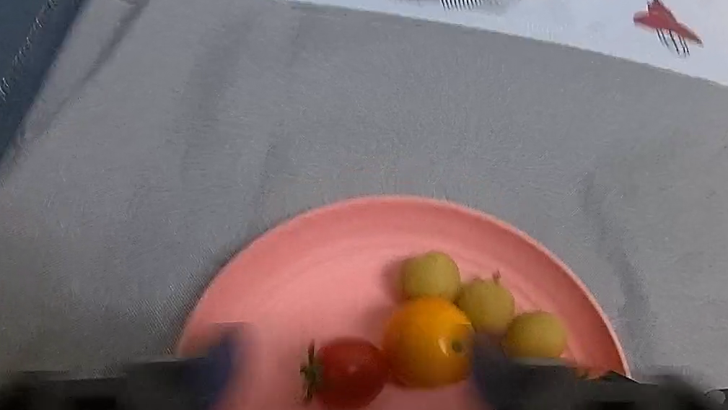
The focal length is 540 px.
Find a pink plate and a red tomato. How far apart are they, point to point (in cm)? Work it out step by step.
Pink plate: at (319, 277), depth: about 24.1 cm
Red tomato: at (347, 372), depth: about 20.0 cm
Offset in the image plane: about 3.4 cm
Depth offset = 24.1 - 20.0 = 4.1 cm
Straight-line distance = sqrt(offset in the image plane^2 + depth offset^2) = sqrt(3.4^2 + 4.1^2) = 5.3 cm
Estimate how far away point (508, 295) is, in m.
0.237
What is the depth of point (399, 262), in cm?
25.0
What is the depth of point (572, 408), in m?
0.083
